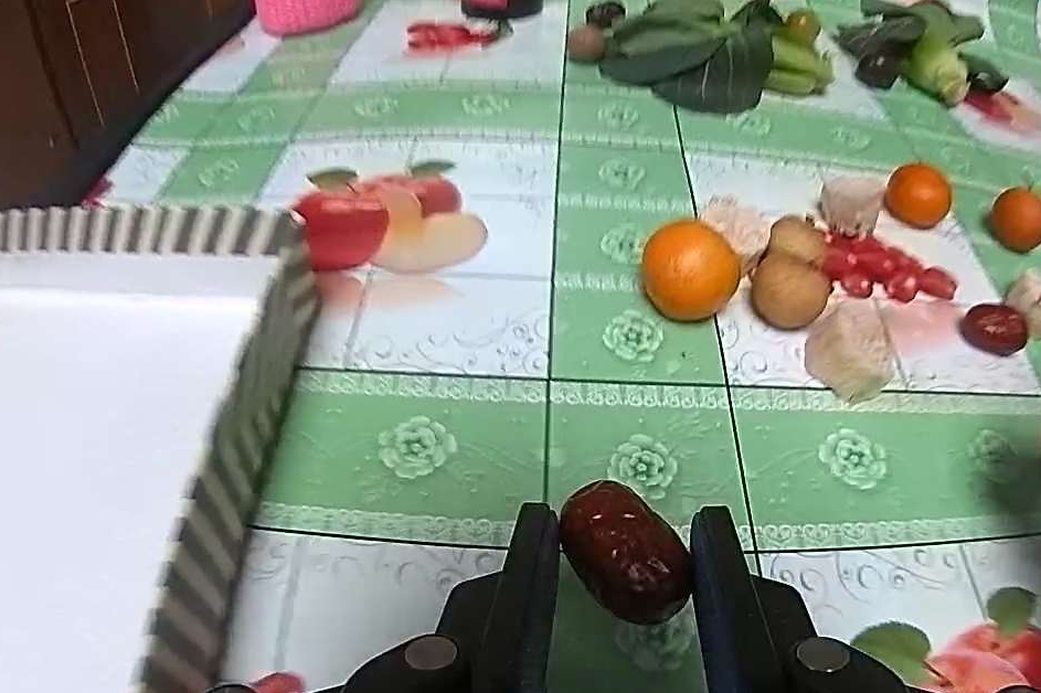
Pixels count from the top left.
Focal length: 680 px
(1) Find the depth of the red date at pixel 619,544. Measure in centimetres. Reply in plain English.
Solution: The estimated depth of the red date at pixel 619,544 from the camera is 11.4 cm.
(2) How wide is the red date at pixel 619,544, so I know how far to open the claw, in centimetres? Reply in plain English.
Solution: The width across the red date at pixel 619,544 works out to 1.8 cm.
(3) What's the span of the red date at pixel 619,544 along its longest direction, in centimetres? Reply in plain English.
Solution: The overall length of the red date at pixel 619,544 works out to 2.8 cm.
